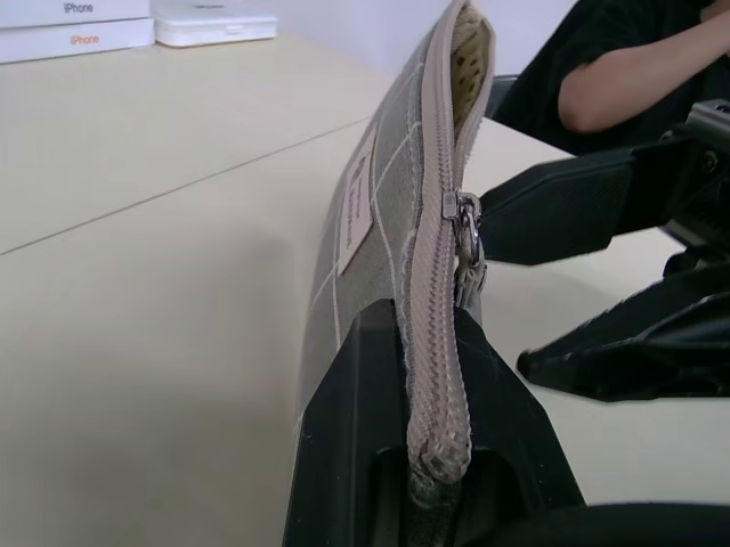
Query: Find the distance between the grid pouch at (365, 228) and the camera. Report lengths in cm.
Result: About 12.1 cm from the camera.
Query: Find the distance between the surface at (5, 274) and the camera. Report lengths in cm.
Result: About 20.4 cm from the camera.
Query: Find the distance between the surface at (465, 276) and the camera. Report lengths in cm.
Result: About 8.2 cm from the camera.
